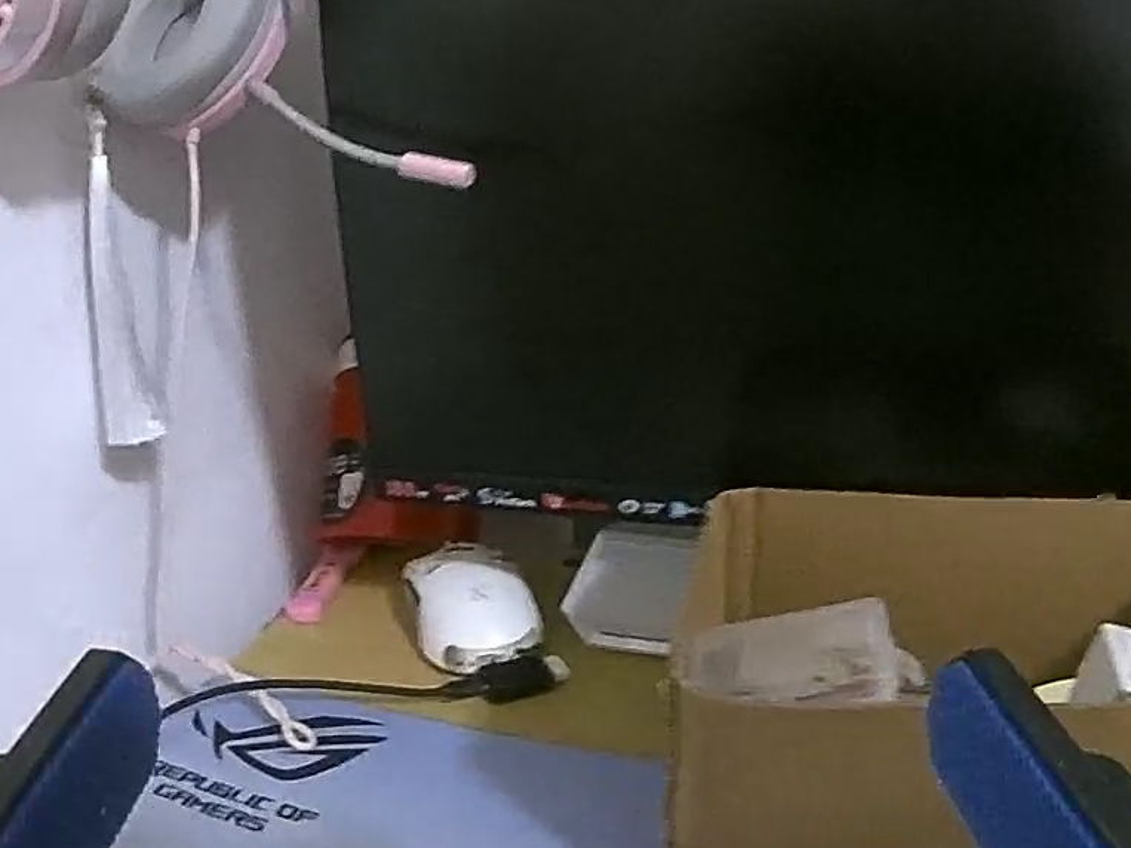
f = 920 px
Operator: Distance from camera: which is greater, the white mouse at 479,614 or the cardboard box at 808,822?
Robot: The white mouse.
